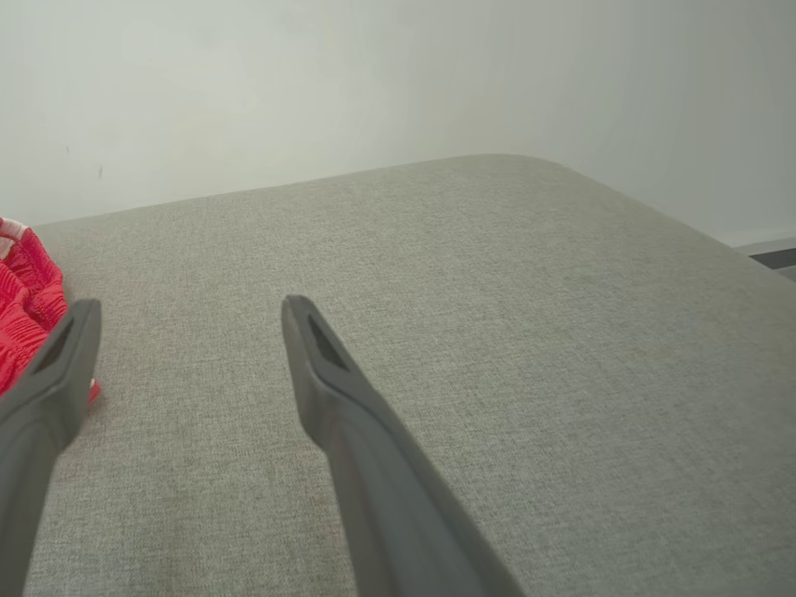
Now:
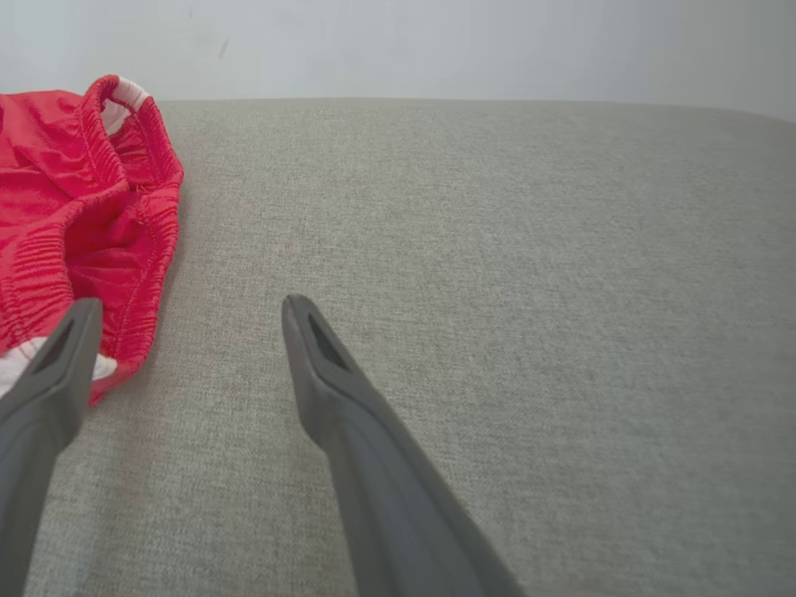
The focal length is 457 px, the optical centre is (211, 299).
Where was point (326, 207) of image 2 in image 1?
[166, 290]
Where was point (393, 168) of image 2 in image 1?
[217, 252]
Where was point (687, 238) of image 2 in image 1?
[408, 263]
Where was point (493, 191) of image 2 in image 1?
[283, 256]
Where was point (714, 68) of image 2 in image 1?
[468, 126]
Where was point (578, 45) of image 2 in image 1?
[365, 128]
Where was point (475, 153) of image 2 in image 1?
[275, 230]
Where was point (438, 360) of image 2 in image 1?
[238, 381]
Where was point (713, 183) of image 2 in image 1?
[434, 220]
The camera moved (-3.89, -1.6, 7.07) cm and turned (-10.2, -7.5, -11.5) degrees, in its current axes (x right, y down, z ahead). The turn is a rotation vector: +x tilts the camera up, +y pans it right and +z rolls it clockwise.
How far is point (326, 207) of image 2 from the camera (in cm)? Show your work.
In image 1: (166, 290)
Lens distortion: small
Corrected for the turn = (166, 290) rotated by (10.2, 7.5, 11.5) degrees = (236, 205)
Disparity in x = 236 − 326 = -90 px
Pixels from centre = 236 − 211 = 25 px
Depth = (focal length × move right − pixels from centre × move ahead) ÷ disparity = (457 × (-3.89) − 25 × 7.07) ÷ (-90) = (-1777.73 − 176.75) ÷ (-90) = -1954.48 ÷ (-90) = 21.7 cm
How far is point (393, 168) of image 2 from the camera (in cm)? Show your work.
In image 1: (217, 252)
Lens distortion: small
Corrected for the turn = (217, 252) rotated by (10.2, 7.5, 11.5) degrees = (296, 175)
Disparity in x = 296 − 393 = -97 px
Pixels from centre = 296 − 211 = 85 px
Depth = (focal length × move right − pixels from centre × move ahead) ÷ disparity = (457 × (-3.89) − 85 × 7.07) ÷ (-97) = (-1777.73 − 600.95) ÷ (-97) = -2378.68 ÷ (-97) = 24.5 cm
